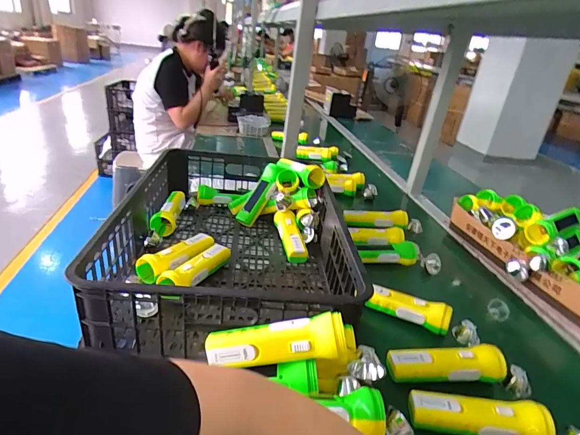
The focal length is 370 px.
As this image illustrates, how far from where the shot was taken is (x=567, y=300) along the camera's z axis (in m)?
0.650

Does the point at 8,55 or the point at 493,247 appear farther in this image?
the point at 8,55

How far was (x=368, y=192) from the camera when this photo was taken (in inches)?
41.22

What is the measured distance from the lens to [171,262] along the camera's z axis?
62.0 cm

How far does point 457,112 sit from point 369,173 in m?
1.561

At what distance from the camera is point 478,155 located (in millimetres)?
2416

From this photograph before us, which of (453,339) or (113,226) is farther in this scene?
(453,339)

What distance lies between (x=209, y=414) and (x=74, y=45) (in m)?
1.734

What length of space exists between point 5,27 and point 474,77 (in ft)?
7.564

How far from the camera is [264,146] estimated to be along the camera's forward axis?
4.485ft

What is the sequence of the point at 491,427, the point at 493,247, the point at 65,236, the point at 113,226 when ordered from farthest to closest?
the point at 65,236, the point at 493,247, the point at 113,226, the point at 491,427

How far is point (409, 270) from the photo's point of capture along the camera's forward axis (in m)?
0.794

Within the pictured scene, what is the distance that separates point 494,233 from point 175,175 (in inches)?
26.56

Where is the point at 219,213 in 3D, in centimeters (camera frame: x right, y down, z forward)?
(-16.5, -1.0, 86.4)

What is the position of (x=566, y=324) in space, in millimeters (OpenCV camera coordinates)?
(470, 182, 652)

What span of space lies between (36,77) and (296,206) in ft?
5.228

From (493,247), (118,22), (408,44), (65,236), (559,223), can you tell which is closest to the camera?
(559,223)

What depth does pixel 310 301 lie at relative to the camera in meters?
0.462

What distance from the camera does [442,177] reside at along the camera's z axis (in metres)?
1.510

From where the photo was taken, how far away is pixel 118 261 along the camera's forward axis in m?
0.567

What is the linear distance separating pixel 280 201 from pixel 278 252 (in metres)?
0.111

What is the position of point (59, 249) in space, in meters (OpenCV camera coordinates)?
(-1.079, 0.149, 1.699)
